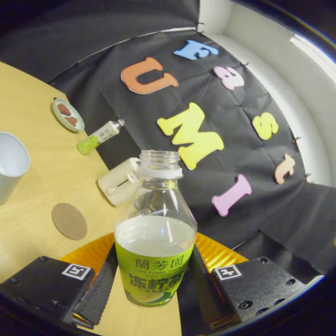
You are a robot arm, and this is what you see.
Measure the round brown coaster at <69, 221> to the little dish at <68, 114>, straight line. 20.7 inches
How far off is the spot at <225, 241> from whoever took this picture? 33.8 inches
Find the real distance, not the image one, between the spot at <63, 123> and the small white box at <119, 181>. 14.3 inches
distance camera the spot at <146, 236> 3.3 inches
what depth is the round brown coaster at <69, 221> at 10.6 inches
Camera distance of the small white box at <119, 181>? 17.9 inches
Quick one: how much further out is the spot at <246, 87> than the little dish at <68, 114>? 12.0 inches
